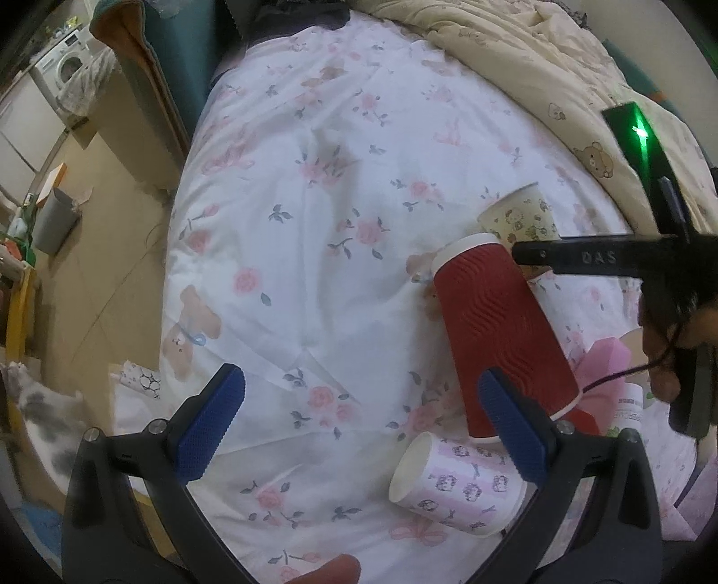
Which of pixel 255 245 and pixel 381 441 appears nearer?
pixel 381 441

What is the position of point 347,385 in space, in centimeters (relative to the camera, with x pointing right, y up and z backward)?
(-0.9, -6.8, -18.6)

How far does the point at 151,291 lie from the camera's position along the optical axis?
64.5 cm

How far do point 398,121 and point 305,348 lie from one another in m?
0.26

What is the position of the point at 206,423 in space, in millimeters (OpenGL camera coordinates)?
(-52, -45, -74)

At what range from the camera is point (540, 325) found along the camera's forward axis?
143mm

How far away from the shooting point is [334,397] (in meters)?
0.18

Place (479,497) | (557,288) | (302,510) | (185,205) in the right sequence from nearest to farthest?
(479,497)
(302,510)
(185,205)
(557,288)

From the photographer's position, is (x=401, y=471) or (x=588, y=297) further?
(x=588, y=297)

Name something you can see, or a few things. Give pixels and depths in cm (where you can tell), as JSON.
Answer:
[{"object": "pink-striped cup", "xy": [453, 485], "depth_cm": 11.9}, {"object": "red ribbed cup", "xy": [499, 333], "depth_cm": 14.7}, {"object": "cat", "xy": [41, 413]}, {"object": "cream bear-print quilt", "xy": [538, 66]}, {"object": "grey bin", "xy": [55, 219]}]

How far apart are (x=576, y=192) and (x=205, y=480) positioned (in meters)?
0.51

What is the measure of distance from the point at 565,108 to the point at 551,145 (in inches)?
2.86

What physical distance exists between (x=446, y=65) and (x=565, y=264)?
420mm

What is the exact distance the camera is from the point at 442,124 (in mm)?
280

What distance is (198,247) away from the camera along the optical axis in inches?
7.51

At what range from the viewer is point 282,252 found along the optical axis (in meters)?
0.20

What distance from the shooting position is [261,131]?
0.23 meters

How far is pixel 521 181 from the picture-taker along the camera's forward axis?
0.27 meters
